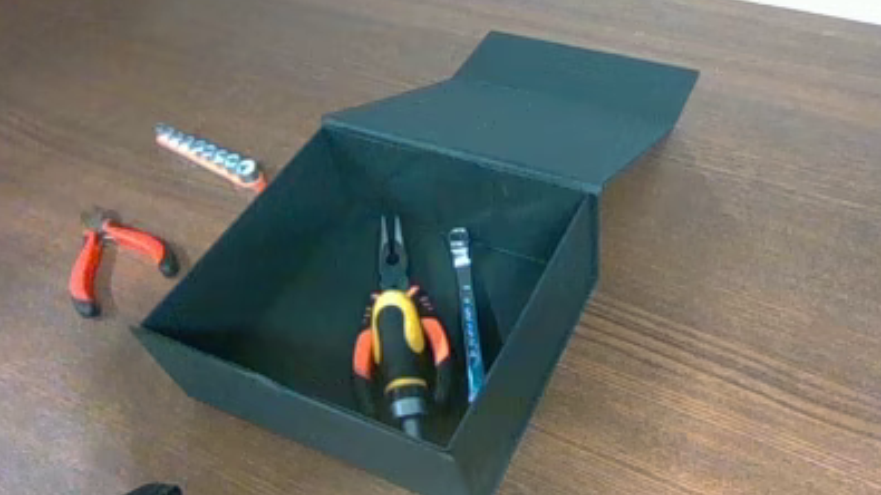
- Measured side to side, is the box larger than 10 cm? Return JSON.
- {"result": true}
